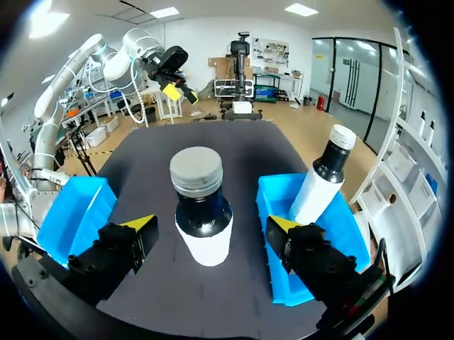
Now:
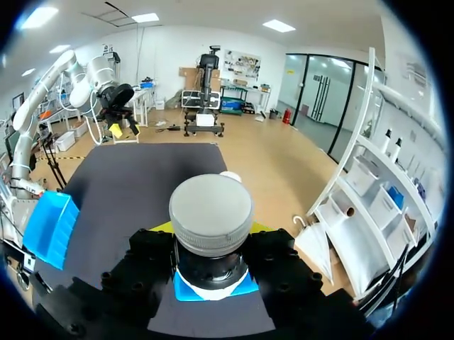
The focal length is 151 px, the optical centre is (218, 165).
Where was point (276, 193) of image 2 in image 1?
hidden
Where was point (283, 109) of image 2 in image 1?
[316, 95]
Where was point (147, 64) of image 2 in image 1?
hidden
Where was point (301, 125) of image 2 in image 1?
[334, 112]
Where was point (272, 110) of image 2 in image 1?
[305, 97]
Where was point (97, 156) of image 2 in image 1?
[137, 137]
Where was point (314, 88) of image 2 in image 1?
[345, 72]
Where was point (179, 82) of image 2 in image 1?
[209, 72]
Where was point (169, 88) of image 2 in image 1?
[200, 79]
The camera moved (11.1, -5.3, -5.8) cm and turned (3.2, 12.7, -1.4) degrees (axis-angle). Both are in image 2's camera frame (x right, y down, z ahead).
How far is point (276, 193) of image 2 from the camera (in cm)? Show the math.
Match in image 1: hidden, so can't triangulate
Estimated depth: about 162.5 cm
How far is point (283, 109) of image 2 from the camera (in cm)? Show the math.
Match in image 1: (316, 95)
Lens distortion: too large to triangulate
Estimated depth: about 420.1 cm
